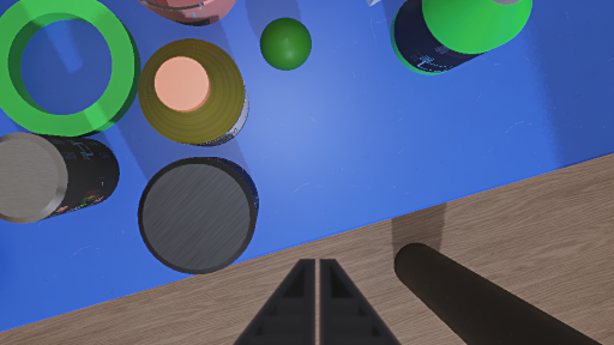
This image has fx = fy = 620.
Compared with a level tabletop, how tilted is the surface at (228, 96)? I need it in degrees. Roughly 54 degrees
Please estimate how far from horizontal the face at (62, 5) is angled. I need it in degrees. Roughly 0 degrees
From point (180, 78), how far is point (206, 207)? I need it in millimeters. Roughly 83 mm
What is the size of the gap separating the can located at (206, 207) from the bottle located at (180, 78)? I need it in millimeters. Roughly 8 mm
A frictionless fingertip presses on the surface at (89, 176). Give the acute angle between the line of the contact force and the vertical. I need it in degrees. Roughly 90 degrees
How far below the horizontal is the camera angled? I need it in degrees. Roughly 86 degrees
